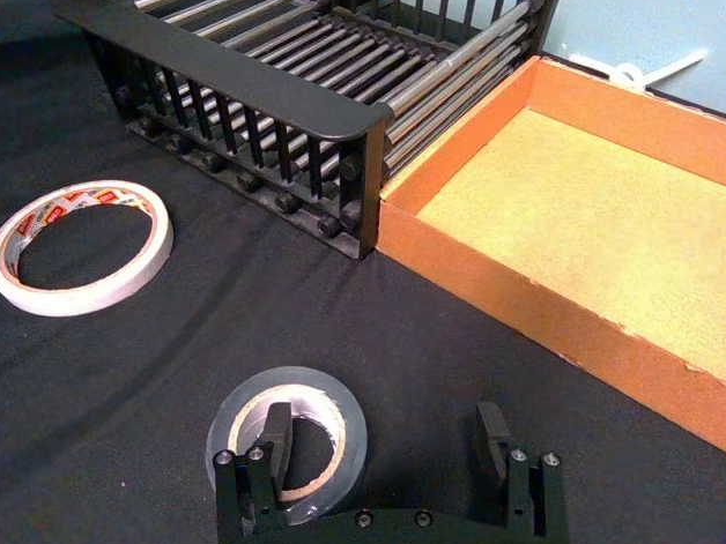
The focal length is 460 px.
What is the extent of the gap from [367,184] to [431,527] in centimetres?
14.9

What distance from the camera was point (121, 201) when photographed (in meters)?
0.272

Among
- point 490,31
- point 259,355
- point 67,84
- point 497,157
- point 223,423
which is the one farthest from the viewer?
point 67,84

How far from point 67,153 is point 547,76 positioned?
13.55 inches

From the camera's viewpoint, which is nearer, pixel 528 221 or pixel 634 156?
pixel 528 221

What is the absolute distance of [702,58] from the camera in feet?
1.165

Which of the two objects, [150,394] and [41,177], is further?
[41,177]

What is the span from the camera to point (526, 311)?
0.215 m

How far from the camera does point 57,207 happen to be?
0.870 ft

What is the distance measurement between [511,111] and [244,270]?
0.232 meters

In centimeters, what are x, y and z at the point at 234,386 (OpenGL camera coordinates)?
(-5.8, -5.1, -20.4)

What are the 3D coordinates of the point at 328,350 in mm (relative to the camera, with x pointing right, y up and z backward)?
(-16, -38, -217)

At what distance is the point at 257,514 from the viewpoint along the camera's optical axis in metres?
0.136

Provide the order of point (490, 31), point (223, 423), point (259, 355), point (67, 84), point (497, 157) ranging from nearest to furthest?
point (223, 423) → point (259, 355) → point (490, 31) → point (497, 157) → point (67, 84)

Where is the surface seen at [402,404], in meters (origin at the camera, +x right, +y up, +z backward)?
(0.018, -0.059, -0.200)

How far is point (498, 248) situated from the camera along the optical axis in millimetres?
265

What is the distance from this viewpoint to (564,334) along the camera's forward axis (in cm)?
20.8

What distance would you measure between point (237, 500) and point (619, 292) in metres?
0.217

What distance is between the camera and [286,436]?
6.55 inches

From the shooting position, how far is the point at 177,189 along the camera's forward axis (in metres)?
0.286

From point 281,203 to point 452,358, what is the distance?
5.08 inches

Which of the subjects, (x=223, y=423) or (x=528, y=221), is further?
(x=528, y=221)

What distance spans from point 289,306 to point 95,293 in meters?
0.095
